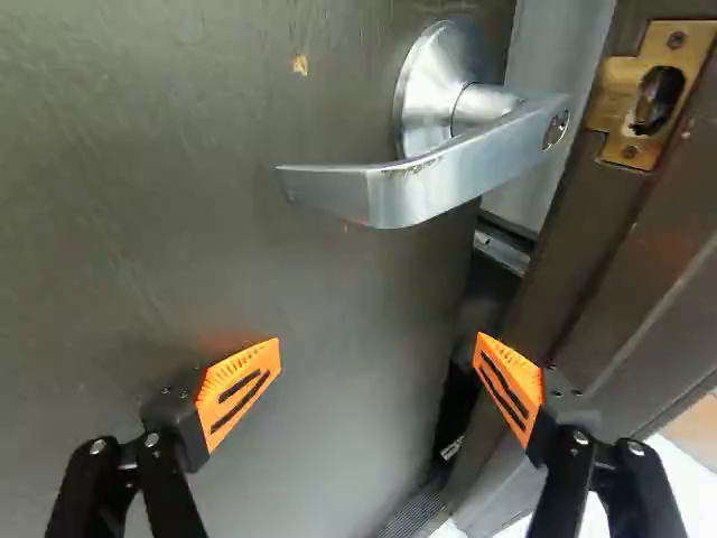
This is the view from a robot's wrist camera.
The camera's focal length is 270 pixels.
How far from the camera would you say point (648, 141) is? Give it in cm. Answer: 14.6 centimeters.
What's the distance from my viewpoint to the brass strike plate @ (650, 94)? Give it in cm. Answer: Approximately 13.9 centimeters.
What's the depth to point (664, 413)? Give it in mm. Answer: It's about 190 millimeters away.
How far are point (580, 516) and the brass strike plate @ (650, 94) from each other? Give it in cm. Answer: Around 20.3 centimeters.
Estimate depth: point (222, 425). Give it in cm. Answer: About 13.1 centimeters from the camera.
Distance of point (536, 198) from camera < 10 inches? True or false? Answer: False.
